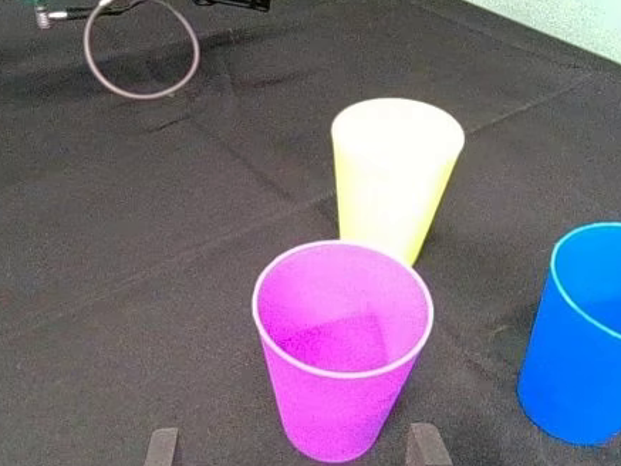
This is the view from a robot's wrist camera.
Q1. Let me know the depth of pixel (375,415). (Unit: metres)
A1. 0.208 m.

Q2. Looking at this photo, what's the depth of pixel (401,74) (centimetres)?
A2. 50.8 cm.

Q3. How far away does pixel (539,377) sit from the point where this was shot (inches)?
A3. 9.4 in.

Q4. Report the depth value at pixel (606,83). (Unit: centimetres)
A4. 49.8 cm.

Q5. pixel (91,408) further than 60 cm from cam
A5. No.

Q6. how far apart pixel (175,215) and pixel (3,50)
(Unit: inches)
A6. 13.0 in.

